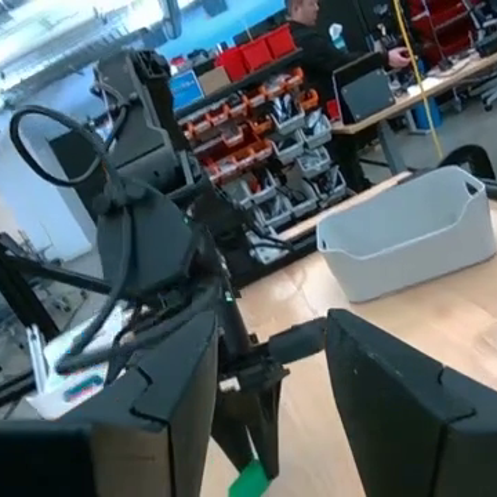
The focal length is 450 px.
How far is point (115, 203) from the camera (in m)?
0.290
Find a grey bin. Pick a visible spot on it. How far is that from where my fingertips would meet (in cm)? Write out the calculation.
Where the fingertips would meet: at (270, 327), depth: about 10.9 cm
Grey bin: at (428, 242), depth: about 49.5 cm
Forward = object depth - fingertip depth = 49.5 - 10.9 = 38.6 cm
Right of the fingertips: about 21.3 cm
Down from the fingertips: about -2.9 cm
Total distance = sqrt(forward^2 + right^2 + down^2) = sqrt(38.6^2 + 21.3^2 + (-2.9)^2) = 44.2 cm
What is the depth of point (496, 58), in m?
2.210
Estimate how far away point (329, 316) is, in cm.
10.5
